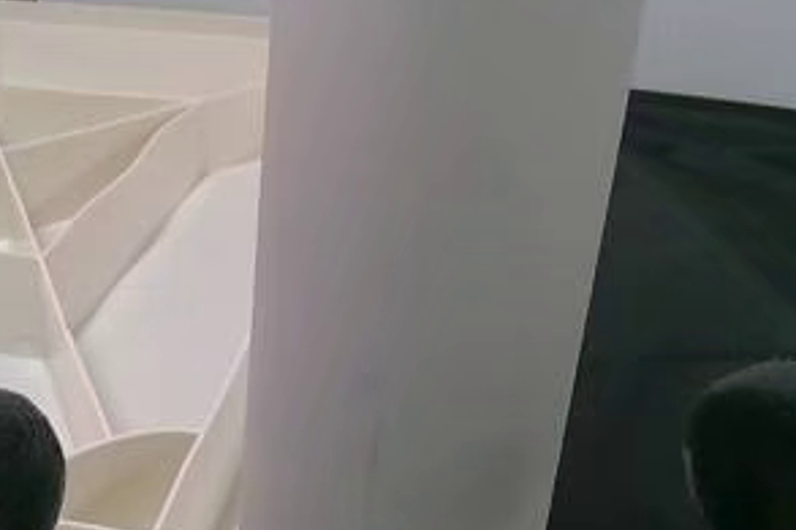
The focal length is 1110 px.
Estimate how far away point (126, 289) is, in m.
0.372
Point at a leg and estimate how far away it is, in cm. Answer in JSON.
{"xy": [427, 221], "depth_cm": 10.8}
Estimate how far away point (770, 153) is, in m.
0.551
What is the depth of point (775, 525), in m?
0.089
